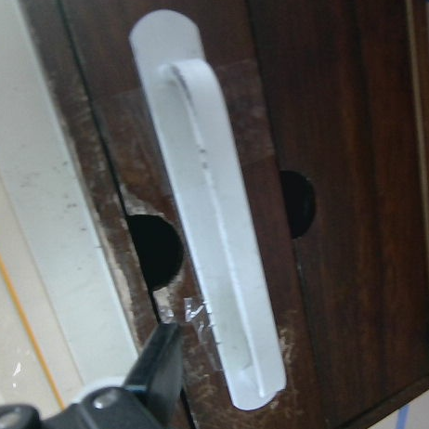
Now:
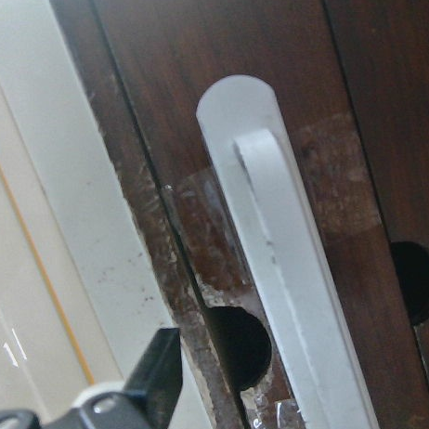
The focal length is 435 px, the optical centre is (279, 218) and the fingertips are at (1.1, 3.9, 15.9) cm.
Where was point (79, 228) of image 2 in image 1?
[4, 132]
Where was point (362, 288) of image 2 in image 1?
[258, 206]
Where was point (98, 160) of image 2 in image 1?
[29, 67]
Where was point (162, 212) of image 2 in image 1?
[93, 123]
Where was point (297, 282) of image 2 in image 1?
[224, 185]
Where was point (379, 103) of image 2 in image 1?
[278, 56]
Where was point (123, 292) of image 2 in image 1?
[47, 198]
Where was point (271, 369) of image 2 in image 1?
[183, 270]
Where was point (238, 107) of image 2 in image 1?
[168, 38]
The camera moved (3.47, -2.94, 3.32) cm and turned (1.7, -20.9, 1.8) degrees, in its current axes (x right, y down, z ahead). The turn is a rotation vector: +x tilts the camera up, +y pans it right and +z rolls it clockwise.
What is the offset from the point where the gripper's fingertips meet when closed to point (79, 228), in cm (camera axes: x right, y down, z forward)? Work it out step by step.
Match in image 1: (4, 132)
Lens distortion: small
Corrected for the turn = (4, 132) rotated by (-1.7, 20.9, -1.8) degrees = (190, 162)
Shift in x = 190 - 79 = 111 px
Pixels from centre = 190 - 279 = -89 px
Depth = (focal length · move right - pixels from centre · move ahead) / shift = (435 · 3.47 - (-89) · 3.32) / 111 = (1509.45 - (-295.48)) / 111 = 1804.93 / 111 = 16.3 cm
Right of the camera = (x - centre x) · depth / focal length = (79 - 279) · 16.3 / 435 = -7.5 cm
Down from the camera = (y - centre y) · depth / focal length = (228 - 218) · 16.3 / 435 = 0.4 cm
From the fingertips = (right, down, depth) - fingertips = (-7.5, 0.4, 16.3) - (1.1, 3.9, 15.9) = (-8.6, -3.5, 0.4) cm
If I closed now, would that point be between the fingertips? no
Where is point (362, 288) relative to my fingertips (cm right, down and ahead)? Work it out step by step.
Match in image 1: (258, 206)
Lens distortion: small
Corrected for the turn = (258, 206) rotated by (-1.7, 20.9, -1.8) degrees = (421, 217)
Shift in y = 217 - 288 = -71 px
Pixels from centre = 217 - 218 = -1 px
Depth = (focal length · move down - pixels from centre · move ahead) / shift = (435 · (-2.94) - (-1) · 3.32) / (-71) = (-1278.9 - (-3.32)) / (-71) = -1275.58 / (-71) = 18.0 cm
Right of the camera = (x - centre x) · depth / focal length = (362 - 279) · 18.0 / 435 = 3.4 cm
Down from the camera = (y - centre y) · depth / focal length = (288 - 218) · 18.0 / 435 = 2.9 cm
From the fingertips = (right, down, depth) - fingertips = (3.4, 2.9, 18.0) - (1.1, 3.9, 15.9) = (2.3, -1.0, 2.1) cm
If I closed now, would that point be between the fingertips? no
